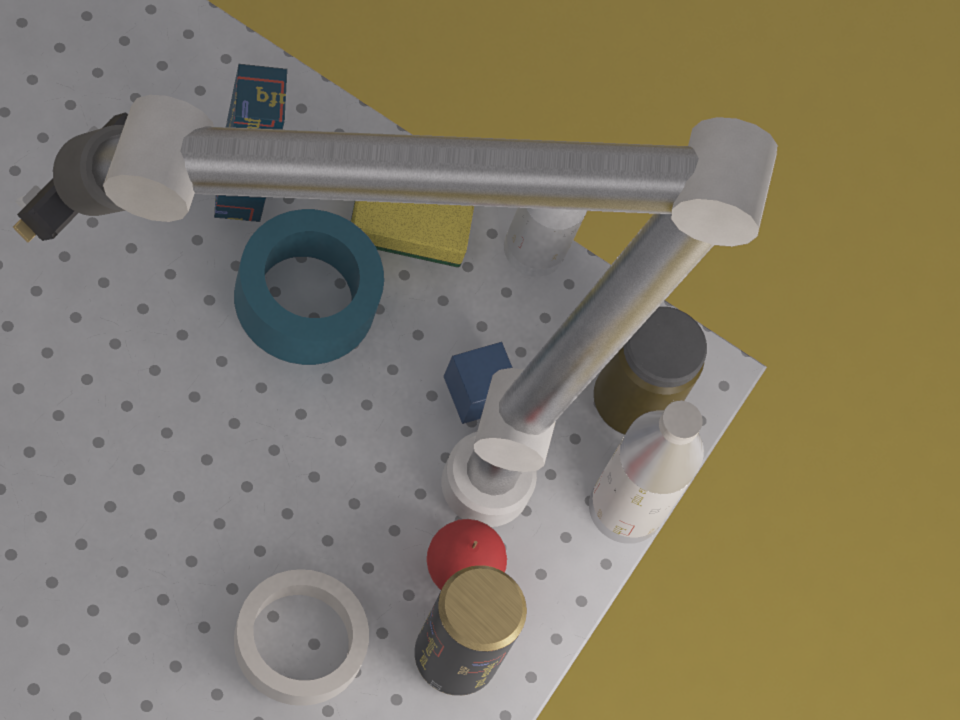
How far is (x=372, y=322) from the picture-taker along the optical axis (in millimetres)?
2278

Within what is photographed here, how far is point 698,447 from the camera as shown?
6.995 feet

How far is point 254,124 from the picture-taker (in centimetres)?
215.4

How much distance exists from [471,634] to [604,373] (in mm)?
286

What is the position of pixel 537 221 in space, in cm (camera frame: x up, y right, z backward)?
(11.0, 4.6, -225.0)

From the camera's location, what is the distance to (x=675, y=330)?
220.3 cm

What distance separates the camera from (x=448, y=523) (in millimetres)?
2191

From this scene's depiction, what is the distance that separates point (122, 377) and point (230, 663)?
24.8 centimetres

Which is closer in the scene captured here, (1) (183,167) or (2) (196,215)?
(1) (183,167)

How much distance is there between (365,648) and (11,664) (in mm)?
266

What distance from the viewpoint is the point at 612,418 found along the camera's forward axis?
89.35 inches

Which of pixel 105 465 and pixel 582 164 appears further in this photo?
pixel 105 465

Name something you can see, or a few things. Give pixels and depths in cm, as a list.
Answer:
- jar (651,368): 218.7 cm

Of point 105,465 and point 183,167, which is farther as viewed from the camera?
point 105,465

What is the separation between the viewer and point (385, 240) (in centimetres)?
229.7

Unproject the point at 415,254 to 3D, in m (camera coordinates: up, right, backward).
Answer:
(0.086, -0.053, -2.313)

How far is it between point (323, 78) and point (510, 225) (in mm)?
207

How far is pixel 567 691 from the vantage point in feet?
9.500
